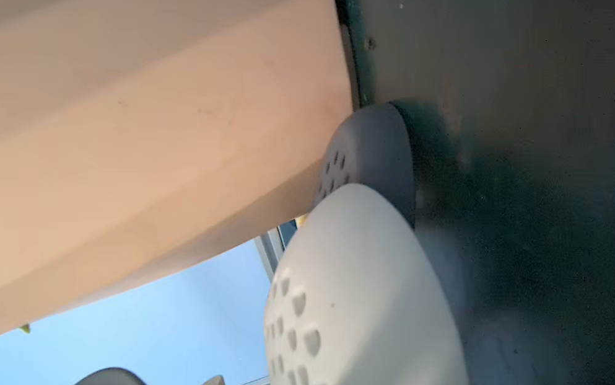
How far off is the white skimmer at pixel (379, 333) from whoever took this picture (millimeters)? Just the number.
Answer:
83
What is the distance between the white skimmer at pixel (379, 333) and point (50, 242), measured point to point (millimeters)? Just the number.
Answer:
150
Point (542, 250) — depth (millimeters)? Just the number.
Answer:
68
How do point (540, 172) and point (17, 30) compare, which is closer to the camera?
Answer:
point (540, 172)
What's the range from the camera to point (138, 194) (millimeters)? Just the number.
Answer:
180
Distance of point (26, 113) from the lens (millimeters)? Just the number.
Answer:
156
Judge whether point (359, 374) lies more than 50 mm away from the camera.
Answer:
yes
